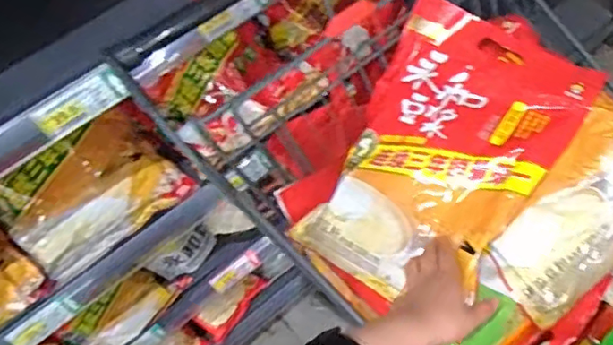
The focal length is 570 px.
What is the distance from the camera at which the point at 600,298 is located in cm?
63.0

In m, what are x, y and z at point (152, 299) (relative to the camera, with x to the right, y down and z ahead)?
(-0.265, 0.234, 1.161)

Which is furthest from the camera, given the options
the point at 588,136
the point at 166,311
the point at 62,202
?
the point at 166,311

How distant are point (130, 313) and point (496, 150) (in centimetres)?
78.9

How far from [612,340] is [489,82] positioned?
346 millimetres

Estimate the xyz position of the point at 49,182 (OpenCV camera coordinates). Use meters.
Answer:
(-0.343, 0.013, 0.920)

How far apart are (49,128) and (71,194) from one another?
0.704ft

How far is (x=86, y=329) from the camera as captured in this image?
1142 millimetres

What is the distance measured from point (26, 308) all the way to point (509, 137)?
0.736 m

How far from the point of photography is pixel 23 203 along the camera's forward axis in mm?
924

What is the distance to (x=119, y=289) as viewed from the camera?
3.701ft

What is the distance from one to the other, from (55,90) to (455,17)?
0.470m

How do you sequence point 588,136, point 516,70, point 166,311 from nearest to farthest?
point 588,136 < point 516,70 < point 166,311

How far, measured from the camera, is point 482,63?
0.701m

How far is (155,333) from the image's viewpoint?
119.9 cm

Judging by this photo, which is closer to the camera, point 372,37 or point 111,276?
point 372,37

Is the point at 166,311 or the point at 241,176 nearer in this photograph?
the point at 241,176

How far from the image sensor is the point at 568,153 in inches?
24.44

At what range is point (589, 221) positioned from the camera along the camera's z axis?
59.2 cm

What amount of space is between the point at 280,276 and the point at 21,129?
79.8 cm

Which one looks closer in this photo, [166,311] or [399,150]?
[399,150]

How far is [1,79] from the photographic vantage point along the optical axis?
76.5 cm

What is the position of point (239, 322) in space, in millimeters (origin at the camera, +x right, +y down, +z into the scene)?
(-137, 345, 1407)
